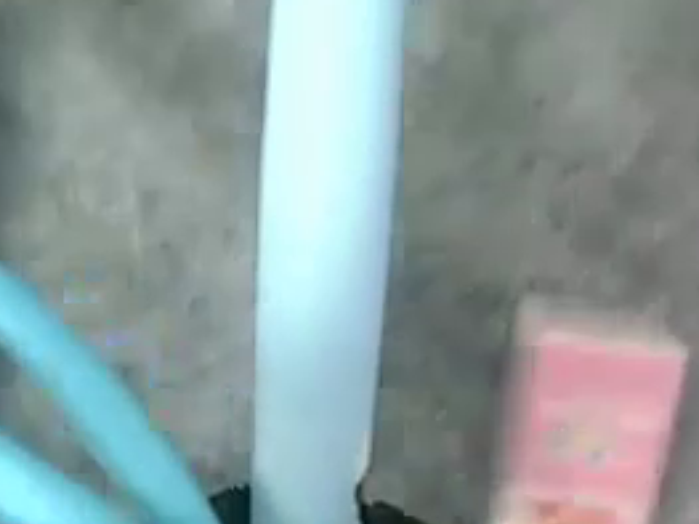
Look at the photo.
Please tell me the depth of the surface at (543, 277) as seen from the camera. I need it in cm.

About 13.7 cm.

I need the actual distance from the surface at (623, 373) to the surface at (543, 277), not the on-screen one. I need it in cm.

About 1.6 cm.

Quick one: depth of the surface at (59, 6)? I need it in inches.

About 5.2 in.

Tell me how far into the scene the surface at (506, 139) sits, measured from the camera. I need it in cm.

About 13.3 cm.

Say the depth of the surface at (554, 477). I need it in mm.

About 131 mm.

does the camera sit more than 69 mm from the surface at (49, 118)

Yes.

